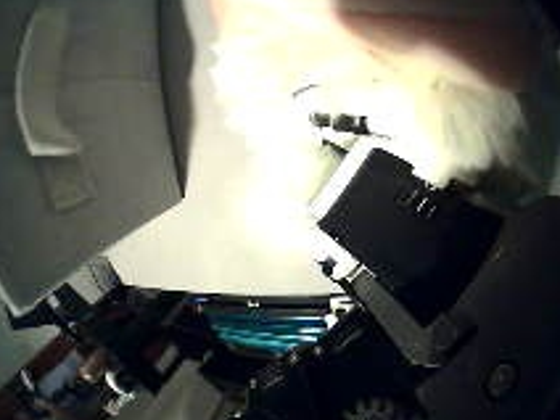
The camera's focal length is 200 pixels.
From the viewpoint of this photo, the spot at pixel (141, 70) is 106 millimetres away.
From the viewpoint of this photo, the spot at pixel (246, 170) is 151 millimetres away.
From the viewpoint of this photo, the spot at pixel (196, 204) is 176 millimetres away.
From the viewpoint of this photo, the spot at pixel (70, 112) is 63 millimetres away.
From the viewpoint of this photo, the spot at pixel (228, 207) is 168 millimetres away.
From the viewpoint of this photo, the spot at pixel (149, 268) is 245 millimetres away.
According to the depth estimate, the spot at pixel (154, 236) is 213 millimetres from the camera.
